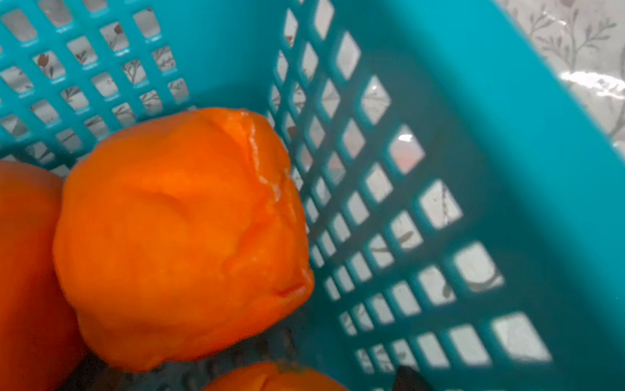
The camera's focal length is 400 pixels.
- Of the teal basket @ (491, 111) and point (457, 313), which is a longer way from the camera?
- point (457, 313)
- Which is further off, point (26, 130) or point (215, 315)?
- point (26, 130)
- Is point (97, 104) or point (100, 209) the nearer one?
- point (100, 209)
- Does point (270, 188) sit beyond the 0.2 m mark from the camera? Reply YES or NO.
- NO
